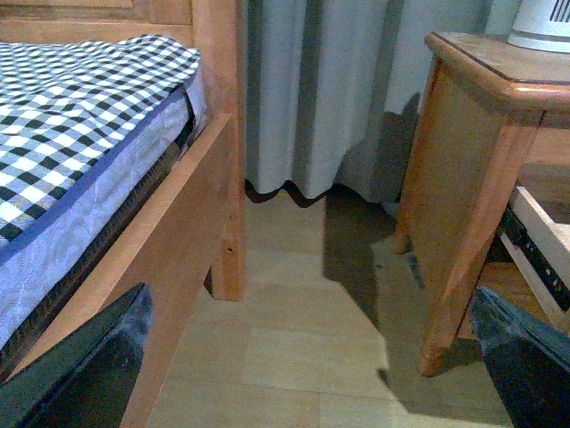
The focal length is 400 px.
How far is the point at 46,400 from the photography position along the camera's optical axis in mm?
63

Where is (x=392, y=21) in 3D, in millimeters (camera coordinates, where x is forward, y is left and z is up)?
(890, -238, 427)

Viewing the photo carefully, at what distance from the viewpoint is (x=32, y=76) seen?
15.45 inches

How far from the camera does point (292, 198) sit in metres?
1.167

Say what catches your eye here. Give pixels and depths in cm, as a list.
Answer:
- floor (294, 361): 68.2 cm
- bed (184, 271): 39.2 cm

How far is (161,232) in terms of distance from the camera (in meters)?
0.330

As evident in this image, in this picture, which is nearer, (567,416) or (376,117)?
(567,416)

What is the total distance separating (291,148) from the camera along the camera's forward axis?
1082mm

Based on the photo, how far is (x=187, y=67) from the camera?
46.0 cm

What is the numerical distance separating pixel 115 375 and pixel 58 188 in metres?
0.189

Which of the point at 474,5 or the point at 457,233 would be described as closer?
the point at 457,233

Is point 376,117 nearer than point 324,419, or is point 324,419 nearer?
point 324,419

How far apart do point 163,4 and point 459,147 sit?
453 mm

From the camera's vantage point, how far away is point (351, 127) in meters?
1.040

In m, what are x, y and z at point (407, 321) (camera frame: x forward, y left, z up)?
(0.768, -0.234, -0.206)

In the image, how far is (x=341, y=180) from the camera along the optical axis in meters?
1.163

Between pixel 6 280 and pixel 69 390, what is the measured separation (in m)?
0.170

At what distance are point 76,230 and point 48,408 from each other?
21.8 centimetres
